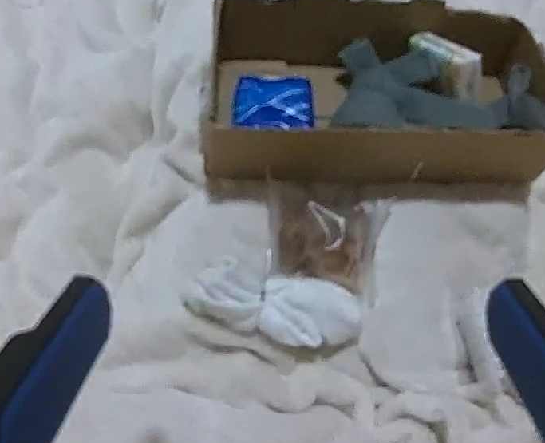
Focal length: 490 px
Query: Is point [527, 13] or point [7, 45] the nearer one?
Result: Point [7, 45]
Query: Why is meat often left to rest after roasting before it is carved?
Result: Resting helps the meat keep its juices when it is cut.
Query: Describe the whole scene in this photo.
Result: An open cardboard box sits on a rumpled, cream-coloured blanket, with a blue packet, some grey fabric and a small pale box inside it. In front of it lie a clear plastic bag with brown contents and a bunched white cloth-like item. Two dark blue gripper fingers reach in from the left and right edges.
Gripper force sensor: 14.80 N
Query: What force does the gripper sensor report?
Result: 14.80 N
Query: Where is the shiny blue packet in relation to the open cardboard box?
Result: The blue packet is inside the open cardboard box.
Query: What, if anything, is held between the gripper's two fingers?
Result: Nothing, the gripper is open
